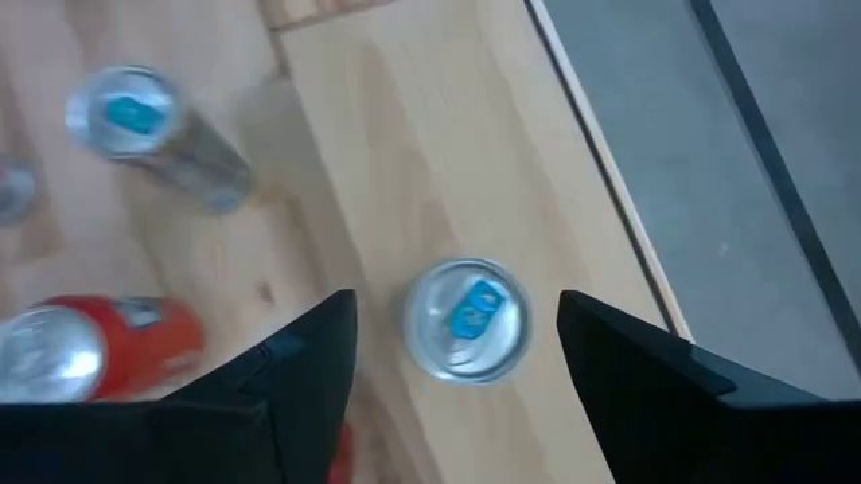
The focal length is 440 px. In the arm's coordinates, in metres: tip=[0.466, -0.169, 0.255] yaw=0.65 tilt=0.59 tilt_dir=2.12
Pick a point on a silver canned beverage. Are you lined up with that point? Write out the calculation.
Silver canned beverage: pixel (468, 320)
Going straight down, the gripper lands at: (442, 323)
Offset right in the picture ≈ 0.010 m
Offset up in the picture ≈ 0.001 m
Picture right, in the arm's axes = (cos(yaw), sin(yaw)) = (cos(0.65), sin(0.65)) = (0.796, 0.605)
Picture up, in the arm's axes = (-sin(yaw), cos(yaw)) = (-0.605, 0.796)
Move = offset right · picture right + offset up · picture up = 0.010 · (0.796, 0.605) + 0.001 · (-0.605, 0.796) = (0.007, 0.007) m
New position = tip + move = (0.466, -0.169) + (0.007, 0.007) = (0.473, -0.162) m
Length of the move = √(0.007² + 0.007²) = 0.010 m
Lined up (within 0.02 m)? 0.010 < 0.02, so yes
